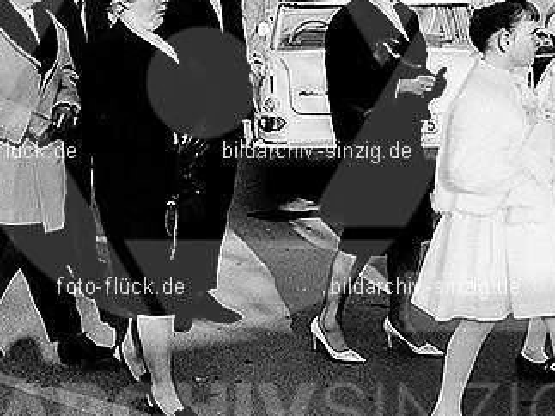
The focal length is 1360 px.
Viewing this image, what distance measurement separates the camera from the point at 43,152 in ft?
20.8

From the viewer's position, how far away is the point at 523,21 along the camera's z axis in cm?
512

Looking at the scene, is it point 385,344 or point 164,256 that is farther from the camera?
point 385,344

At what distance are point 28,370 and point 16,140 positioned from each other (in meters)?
1.11

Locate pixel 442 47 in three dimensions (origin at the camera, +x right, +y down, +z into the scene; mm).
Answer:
(1525, -1489, 12675)

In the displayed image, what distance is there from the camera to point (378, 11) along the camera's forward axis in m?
6.20

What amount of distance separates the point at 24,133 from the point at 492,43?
2254mm

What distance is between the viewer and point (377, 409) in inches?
230

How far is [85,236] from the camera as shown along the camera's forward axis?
7049 millimetres

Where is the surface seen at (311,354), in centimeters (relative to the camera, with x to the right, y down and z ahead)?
(17, 72, 672)

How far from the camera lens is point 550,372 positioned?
6.30 m

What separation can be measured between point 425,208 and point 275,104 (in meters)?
5.79

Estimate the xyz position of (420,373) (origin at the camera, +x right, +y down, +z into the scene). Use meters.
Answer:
(0.66, 0.77, 6.38)

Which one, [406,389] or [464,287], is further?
[406,389]

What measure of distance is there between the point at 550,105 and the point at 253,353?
2216 millimetres

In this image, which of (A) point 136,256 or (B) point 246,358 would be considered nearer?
(A) point 136,256

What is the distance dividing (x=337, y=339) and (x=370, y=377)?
1.13ft

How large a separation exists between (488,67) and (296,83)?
7.16 meters

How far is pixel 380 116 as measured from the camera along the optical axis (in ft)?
20.6

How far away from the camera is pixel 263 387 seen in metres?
6.15

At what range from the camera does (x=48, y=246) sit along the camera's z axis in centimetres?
655
